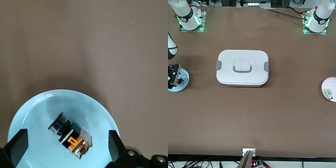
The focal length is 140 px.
Up or down, going by the wrist camera, to point the end effector at the switch at pixel <70, 136>?
1. down 2. up
1
Moving forward 0.17 m along where it's aimed, does the hand stay short of the plate at pixel <32, 118>?
1. No 2. Yes
1
You're trying to reach the plate at pixel <32, 118>. Move left or right?
1. left 2. right
1
Estimate the distance between the camera and the switch at pixel <70, 136>.
1. 0.201 m 2. 0.685 m 3. 0.371 m
1
